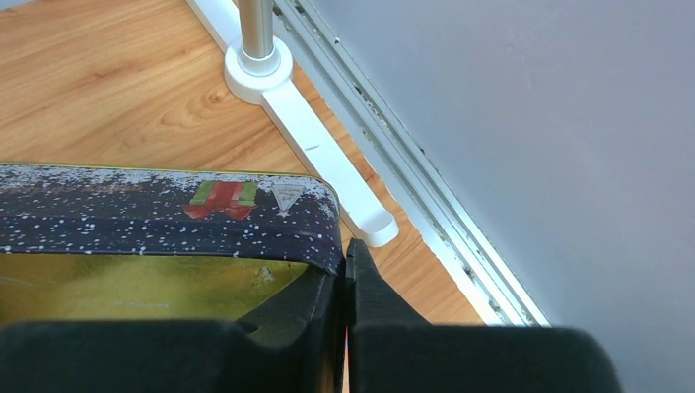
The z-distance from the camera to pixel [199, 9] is 373 mm.
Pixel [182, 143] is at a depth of 352 mm.
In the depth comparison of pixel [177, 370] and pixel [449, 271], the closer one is pixel [177, 370].
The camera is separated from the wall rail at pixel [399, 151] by 392 mm.
